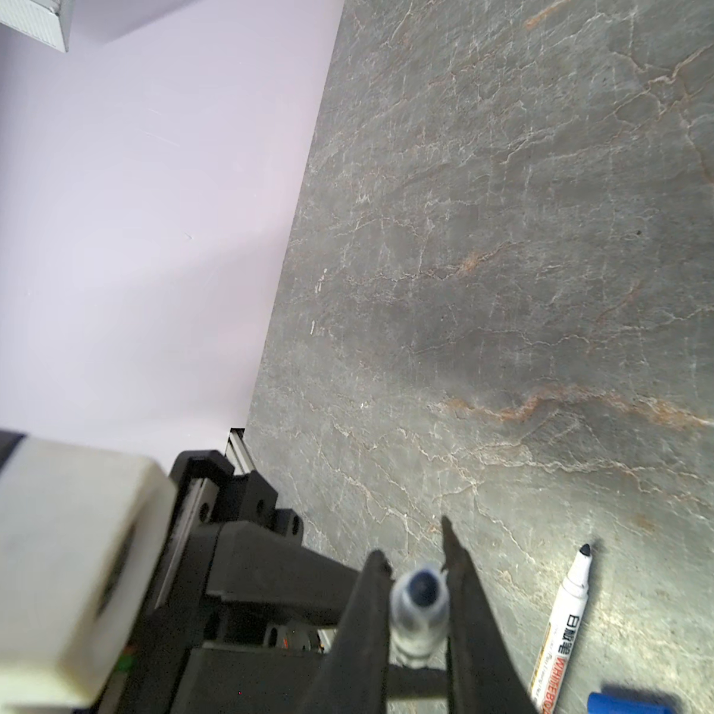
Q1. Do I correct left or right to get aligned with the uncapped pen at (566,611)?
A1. Right.

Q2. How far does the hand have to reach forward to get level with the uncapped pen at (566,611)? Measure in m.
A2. About 0.060 meters.

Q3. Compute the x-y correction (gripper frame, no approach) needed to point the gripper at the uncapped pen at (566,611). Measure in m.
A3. Right 0.077 meters, then down 0.114 meters.

